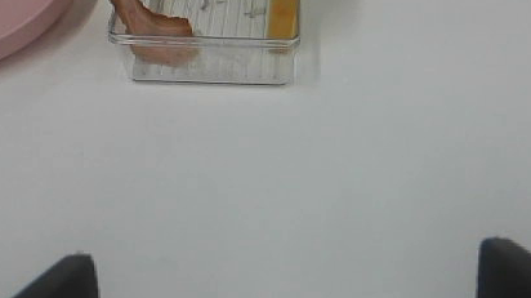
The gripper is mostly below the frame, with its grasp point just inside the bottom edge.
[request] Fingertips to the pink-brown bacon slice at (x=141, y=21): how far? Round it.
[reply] Around 36 centimetres to the pink-brown bacon slice at (x=141, y=21).
